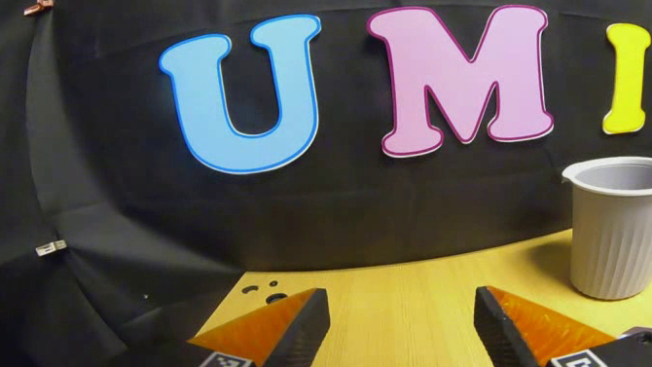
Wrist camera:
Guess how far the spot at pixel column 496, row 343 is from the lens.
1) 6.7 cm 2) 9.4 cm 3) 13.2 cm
2) 9.4 cm
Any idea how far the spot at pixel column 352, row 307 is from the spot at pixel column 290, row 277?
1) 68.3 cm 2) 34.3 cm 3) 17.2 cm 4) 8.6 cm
3) 17.2 cm
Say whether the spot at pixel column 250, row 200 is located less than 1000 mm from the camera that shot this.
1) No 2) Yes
2) Yes
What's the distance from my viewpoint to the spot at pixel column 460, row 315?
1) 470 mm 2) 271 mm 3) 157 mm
1) 470 mm
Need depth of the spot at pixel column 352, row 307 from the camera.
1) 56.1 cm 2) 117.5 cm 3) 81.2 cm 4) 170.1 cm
1) 56.1 cm
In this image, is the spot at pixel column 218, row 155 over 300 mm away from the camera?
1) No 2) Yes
2) Yes
